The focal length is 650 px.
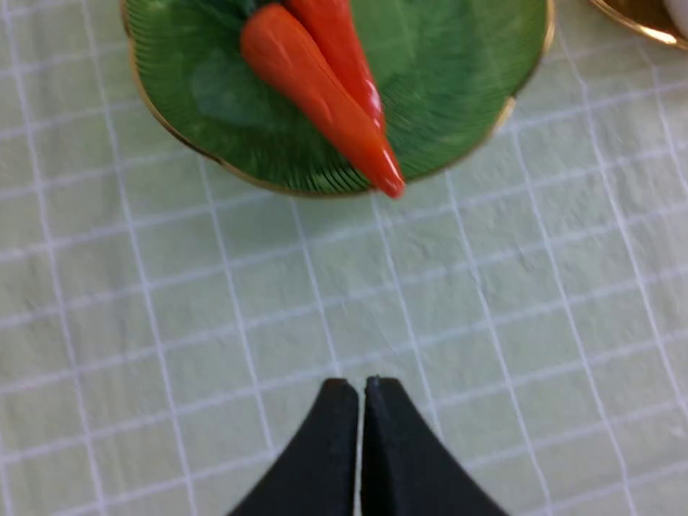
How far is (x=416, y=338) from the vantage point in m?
0.379

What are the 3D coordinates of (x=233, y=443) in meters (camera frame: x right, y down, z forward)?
(-0.062, 0.105, 0.364)

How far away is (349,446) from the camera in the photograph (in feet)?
0.295

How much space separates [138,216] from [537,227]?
0.239 metres

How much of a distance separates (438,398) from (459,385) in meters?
0.014

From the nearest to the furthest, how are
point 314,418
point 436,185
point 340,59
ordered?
point 314,418 < point 340,59 < point 436,185

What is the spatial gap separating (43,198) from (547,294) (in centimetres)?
30.4

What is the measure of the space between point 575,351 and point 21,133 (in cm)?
35.3

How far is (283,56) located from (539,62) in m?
0.147

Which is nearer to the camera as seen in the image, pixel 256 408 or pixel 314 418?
pixel 314 418

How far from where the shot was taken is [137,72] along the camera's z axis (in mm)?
358

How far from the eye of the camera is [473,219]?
1.286 feet

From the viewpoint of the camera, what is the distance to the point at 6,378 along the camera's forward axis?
36.5cm

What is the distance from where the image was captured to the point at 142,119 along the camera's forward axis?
15.54 inches

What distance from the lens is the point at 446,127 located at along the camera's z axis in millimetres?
387

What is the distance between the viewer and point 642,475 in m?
0.373

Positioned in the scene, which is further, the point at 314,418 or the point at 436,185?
the point at 436,185

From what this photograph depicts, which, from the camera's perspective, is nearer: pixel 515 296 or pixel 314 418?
pixel 314 418

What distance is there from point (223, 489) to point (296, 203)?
168 mm

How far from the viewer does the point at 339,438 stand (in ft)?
0.300

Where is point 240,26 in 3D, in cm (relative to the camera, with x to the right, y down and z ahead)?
(-6.3, -14.1, 39.9)

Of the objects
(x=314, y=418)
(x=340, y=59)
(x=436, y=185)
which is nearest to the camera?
(x=314, y=418)

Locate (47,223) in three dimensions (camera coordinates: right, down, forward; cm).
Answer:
(-17.3, -2.0, 38.2)
